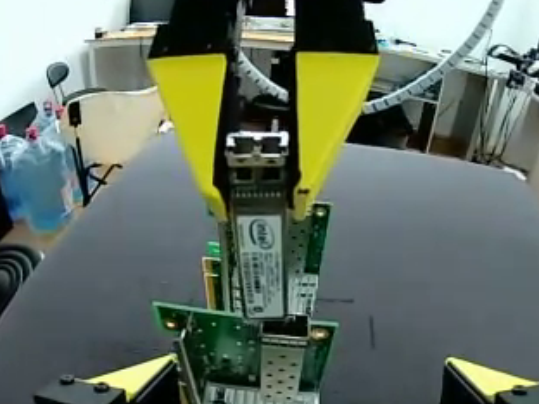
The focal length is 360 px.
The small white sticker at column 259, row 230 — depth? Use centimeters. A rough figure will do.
11 cm.
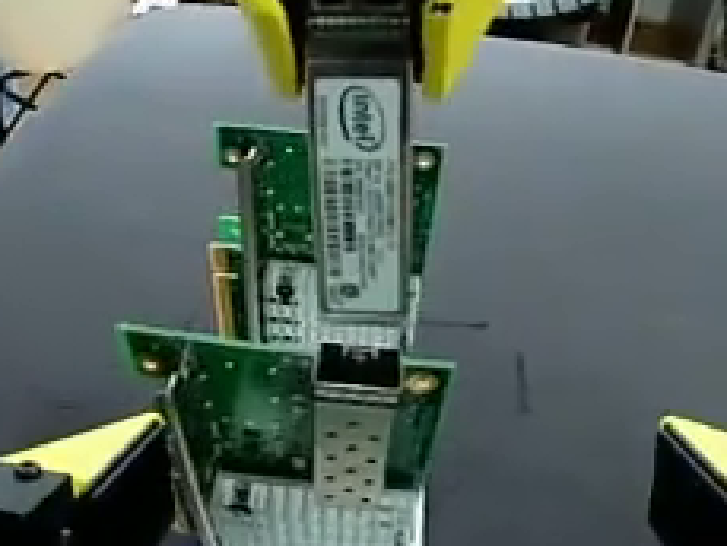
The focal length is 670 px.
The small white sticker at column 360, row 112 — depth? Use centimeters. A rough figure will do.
11 cm.
